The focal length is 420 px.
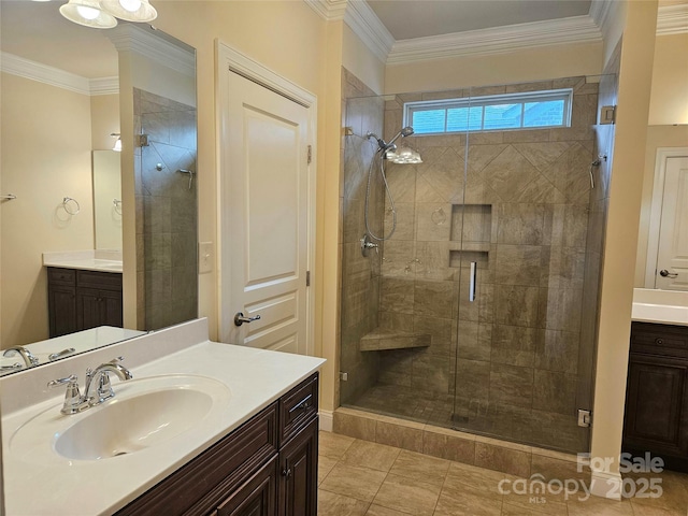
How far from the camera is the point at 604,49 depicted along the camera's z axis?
112 inches

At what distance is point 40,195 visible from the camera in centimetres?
119

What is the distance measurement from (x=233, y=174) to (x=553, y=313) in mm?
2478

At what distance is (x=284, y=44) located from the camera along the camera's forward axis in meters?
2.31

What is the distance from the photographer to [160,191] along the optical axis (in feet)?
5.24

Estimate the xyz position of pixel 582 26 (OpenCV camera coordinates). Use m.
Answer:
(1.66, -1.61, 2.92)

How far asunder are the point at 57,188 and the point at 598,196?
274 centimetres

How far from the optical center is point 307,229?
106 inches

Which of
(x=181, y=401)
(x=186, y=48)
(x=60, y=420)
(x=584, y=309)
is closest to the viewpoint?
(x=60, y=420)

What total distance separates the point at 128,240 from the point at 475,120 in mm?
2482

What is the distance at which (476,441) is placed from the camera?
8.25 feet

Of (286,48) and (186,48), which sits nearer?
(186,48)

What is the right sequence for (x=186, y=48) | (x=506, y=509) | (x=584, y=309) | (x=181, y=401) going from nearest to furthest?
1. (x=181, y=401)
2. (x=186, y=48)
3. (x=506, y=509)
4. (x=584, y=309)

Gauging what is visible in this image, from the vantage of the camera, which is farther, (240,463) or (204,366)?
(204,366)

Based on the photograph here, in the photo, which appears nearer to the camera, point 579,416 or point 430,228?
point 579,416

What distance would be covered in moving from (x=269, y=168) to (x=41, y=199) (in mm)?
1206

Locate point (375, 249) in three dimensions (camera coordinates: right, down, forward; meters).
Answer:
(0.25, -0.06, 3.31)

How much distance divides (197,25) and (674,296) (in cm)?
320

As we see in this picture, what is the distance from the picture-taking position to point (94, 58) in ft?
4.28

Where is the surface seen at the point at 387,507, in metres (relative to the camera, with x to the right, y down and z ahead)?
(0.22, 1.27, 2.12)

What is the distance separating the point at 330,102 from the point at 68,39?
1715mm

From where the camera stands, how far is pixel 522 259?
10.4 ft

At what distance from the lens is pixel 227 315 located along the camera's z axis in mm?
1996
